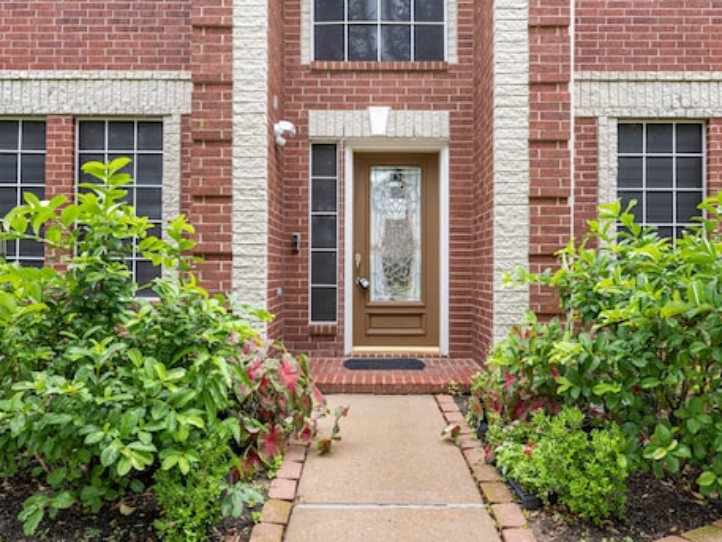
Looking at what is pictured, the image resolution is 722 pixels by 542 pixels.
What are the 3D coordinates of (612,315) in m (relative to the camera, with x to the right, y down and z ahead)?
(1.16, 0.20, 2.84)

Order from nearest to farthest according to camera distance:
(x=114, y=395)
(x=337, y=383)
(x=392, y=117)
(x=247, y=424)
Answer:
(x=114, y=395) → (x=247, y=424) → (x=337, y=383) → (x=392, y=117)

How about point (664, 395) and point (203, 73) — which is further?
point (203, 73)

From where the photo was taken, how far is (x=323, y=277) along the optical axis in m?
6.47

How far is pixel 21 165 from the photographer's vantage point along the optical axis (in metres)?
6.25

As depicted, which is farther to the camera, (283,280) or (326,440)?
(283,280)

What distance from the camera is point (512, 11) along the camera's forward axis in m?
5.34

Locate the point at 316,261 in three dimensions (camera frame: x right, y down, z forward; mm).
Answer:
(-454, -99, 6463)

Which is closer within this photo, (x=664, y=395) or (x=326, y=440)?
(x=664, y=395)

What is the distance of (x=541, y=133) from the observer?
5310 millimetres

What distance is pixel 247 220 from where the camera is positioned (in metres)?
5.46

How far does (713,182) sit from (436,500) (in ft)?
14.9

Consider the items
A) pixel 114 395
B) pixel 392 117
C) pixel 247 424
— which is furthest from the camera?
pixel 392 117

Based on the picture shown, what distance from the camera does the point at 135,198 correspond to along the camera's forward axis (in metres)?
6.22

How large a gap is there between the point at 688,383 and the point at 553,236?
2585mm

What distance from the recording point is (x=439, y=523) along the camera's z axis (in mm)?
2928

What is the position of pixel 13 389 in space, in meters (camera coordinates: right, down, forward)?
(-1.39, 0.47, 2.54)

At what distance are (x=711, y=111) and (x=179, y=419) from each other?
569cm

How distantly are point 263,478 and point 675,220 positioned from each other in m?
4.72

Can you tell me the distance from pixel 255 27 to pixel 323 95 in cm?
111

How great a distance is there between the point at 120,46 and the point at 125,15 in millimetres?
315

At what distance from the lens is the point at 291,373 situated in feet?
12.5

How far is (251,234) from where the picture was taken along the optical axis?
5461 millimetres
